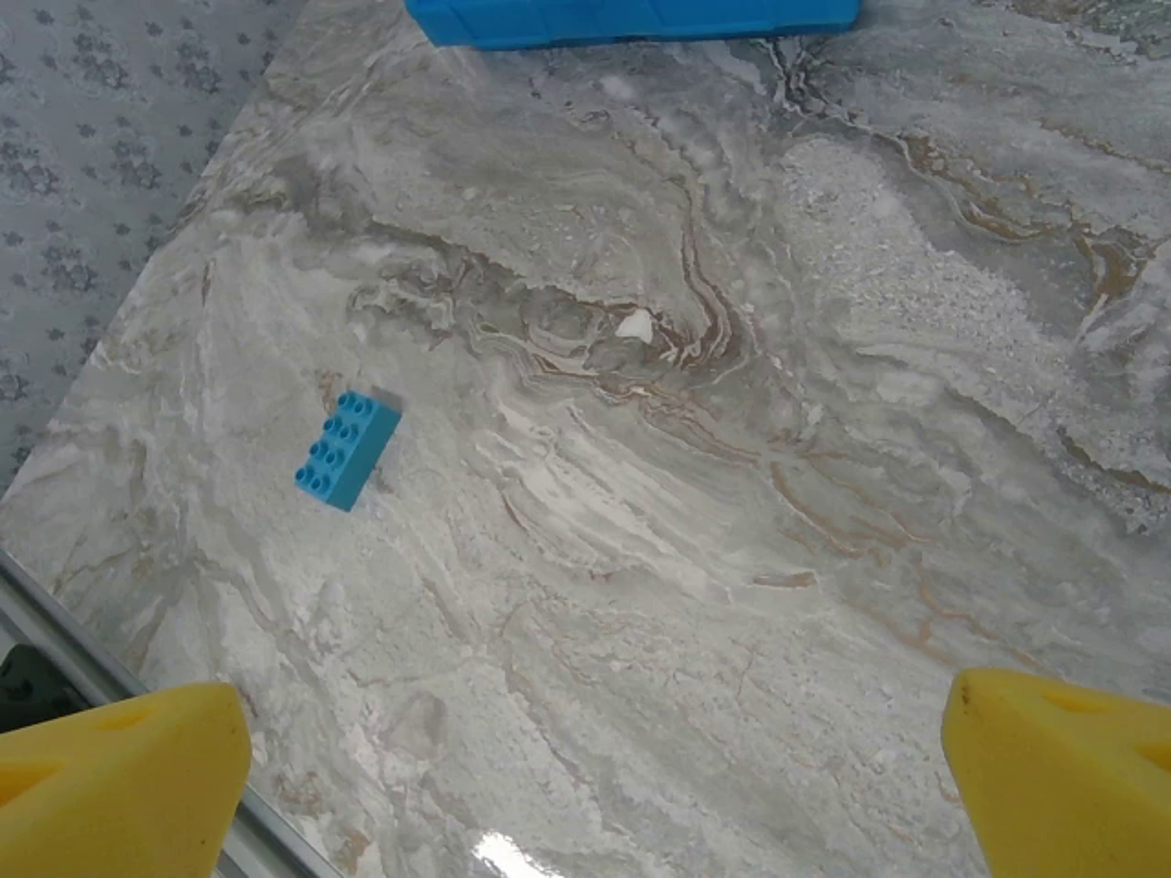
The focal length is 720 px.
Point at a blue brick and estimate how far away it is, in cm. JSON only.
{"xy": [355, 434], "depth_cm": 39.8}
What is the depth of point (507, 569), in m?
0.342
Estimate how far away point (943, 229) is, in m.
0.307
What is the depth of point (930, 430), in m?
0.278
